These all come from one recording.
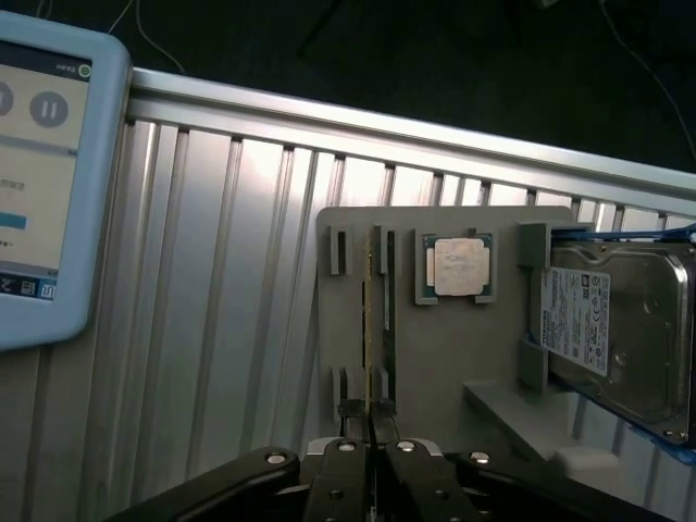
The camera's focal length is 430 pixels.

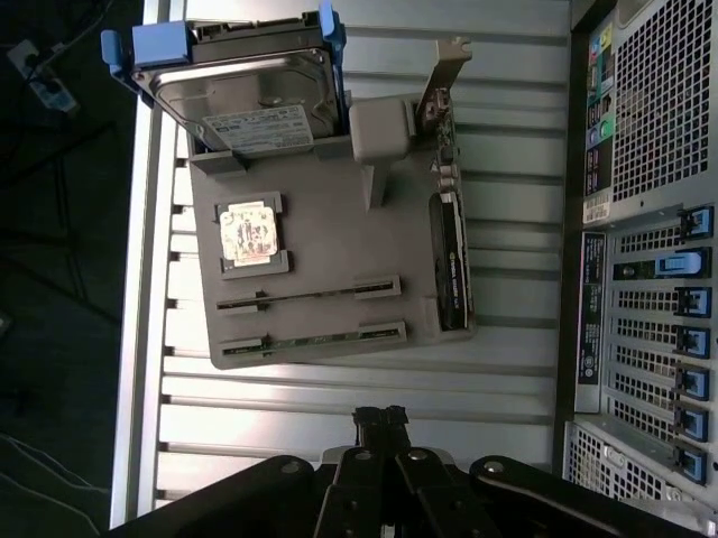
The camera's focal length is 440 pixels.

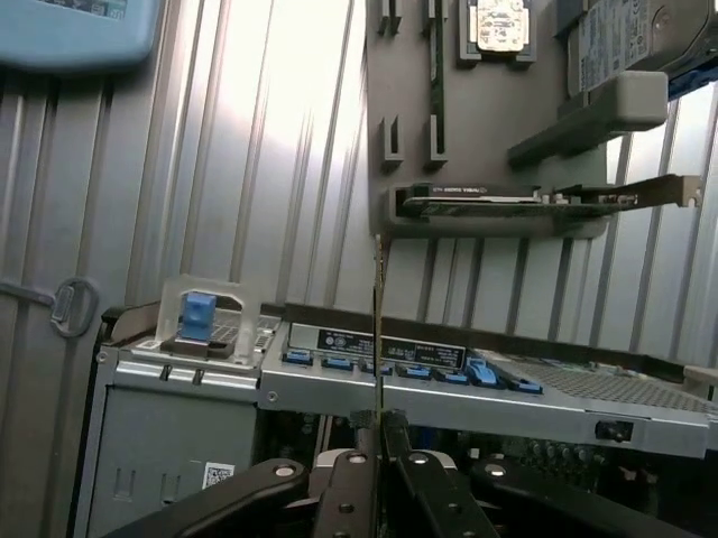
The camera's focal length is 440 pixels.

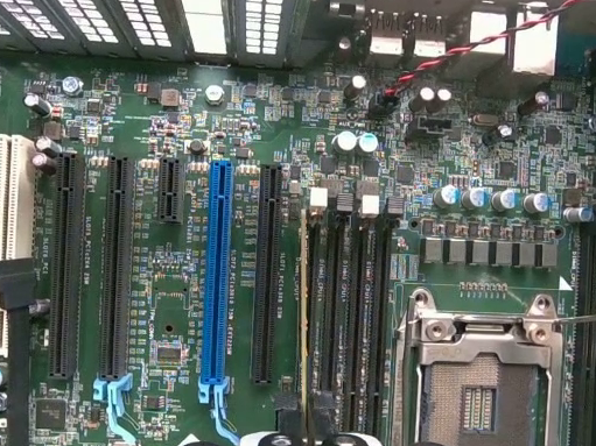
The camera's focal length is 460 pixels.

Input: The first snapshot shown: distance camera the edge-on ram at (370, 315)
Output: About 33.5 cm.
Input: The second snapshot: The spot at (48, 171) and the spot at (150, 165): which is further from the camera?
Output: That would be the spot at (48, 171).
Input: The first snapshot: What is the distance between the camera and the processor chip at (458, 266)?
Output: 32.6 cm from the camera.
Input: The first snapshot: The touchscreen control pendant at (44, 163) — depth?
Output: I'd estimate 28.5 cm.
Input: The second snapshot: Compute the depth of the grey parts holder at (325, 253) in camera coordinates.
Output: 36.0 cm.
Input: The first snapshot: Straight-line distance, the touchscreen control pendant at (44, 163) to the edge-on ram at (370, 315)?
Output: Straight line: 25.2 cm.
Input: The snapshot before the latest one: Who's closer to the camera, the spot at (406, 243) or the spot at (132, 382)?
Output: The spot at (132, 382) sits closer.
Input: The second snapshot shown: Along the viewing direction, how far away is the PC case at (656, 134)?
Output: Looks like 26.4 cm.
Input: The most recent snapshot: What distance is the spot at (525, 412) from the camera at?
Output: Its depth is about 20.0 cm.
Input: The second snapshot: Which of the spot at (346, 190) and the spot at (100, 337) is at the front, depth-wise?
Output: The spot at (346, 190), by the look of it.
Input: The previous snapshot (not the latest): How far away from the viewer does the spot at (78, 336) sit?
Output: Roughly 34.7 cm.
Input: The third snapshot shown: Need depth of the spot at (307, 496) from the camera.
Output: About 9.6 cm.
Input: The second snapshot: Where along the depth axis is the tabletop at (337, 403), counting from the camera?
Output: The depth is 36.5 cm.
